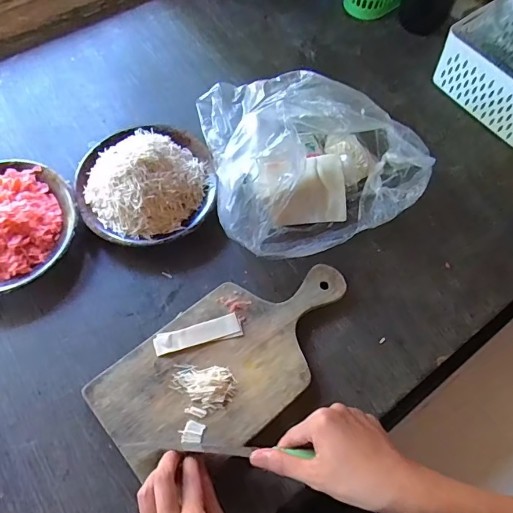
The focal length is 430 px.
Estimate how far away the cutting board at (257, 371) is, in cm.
49.4
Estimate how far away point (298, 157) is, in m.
0.489
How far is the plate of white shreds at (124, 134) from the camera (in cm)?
56.0
